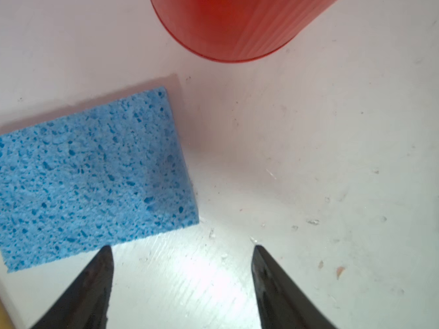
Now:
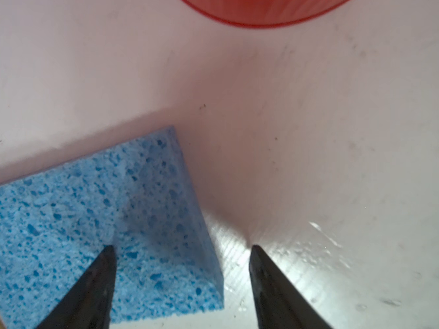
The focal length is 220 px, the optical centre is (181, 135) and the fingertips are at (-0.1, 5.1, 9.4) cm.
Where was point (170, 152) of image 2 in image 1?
[166, 101]
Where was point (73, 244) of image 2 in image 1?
[82, 176]
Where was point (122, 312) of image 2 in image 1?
[118, 234]
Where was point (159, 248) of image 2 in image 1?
[153, 175]
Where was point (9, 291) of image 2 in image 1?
[13, 226]
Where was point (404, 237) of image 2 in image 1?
[317, 172]
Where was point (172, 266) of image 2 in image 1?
[161, 190]
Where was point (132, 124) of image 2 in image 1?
[135, 86]
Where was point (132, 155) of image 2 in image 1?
[139, 102]
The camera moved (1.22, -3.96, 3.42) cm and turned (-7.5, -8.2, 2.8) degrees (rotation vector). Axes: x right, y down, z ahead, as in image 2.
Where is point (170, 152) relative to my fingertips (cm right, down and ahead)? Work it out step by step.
Same point in image 1: (166, 101)
Lens distortion: small
Without the rotation = (166, 101) rotated by (7.5, 8.2, -2.8) degrees = (195, 71)
Disparity in y = 71 - 152 = -81 px
Pixels from centre = 71 - 135 = -64 px
Depth = (focal length × move down - pixels from centre × move ahead) / disparity = (220 × (-3.96) - (-64) × 3.42) / (-81) = (-871.2 - (-218.88)) / (-81) = -652.32 / (-81) = 8.1 cm
Right of the camera = (x - centre x) × depth / focal length = (170 - 181) × 8.1 / 220 = -0.4 cm
Down from the camera = (y - centre y) × depth / focal length = (152 - 135) × 8.1 / 220 = 0.6 cm
Offset = (right, down, depth) - fingertips = (-0.4, 0.6, 8.1) - (-0.1, 5.1, 9.4) = (-0.3, -4.5, -1.3) cm
If I closed now, would that point be between the fingertips? no
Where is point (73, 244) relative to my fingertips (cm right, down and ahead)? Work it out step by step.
Same point in image 1: (82, 176)
Lens distortion: small
Without the rotation = (82, 176) rotated by (7.5, 8.2, -2.8) degrees = (120, 149)
Disparity in y = 149 - 244 = -95 px
Pixels from centre = 149 - 135 = 14 px
Depth = (focal length × move down - pixels from centre × move ahead) / disparity = (220 × (-3.96) - 14 × 3.42) / (-95) = (-871.2 - 47.88) / (-95) = -919.08 / (-95) = 9.7 cm
Right of the camera ≈ -4.8 cm
Down from the camera ≈ 4.5 cm
Offset = (right, down, depth) - fingertips = (-4.8, 4.5, 9.7) - (-0.1, 5.1, 9.4) = (-4.7, -0.6, 0.3) cm
If I closed now, would that point be between the fingertips? maybe
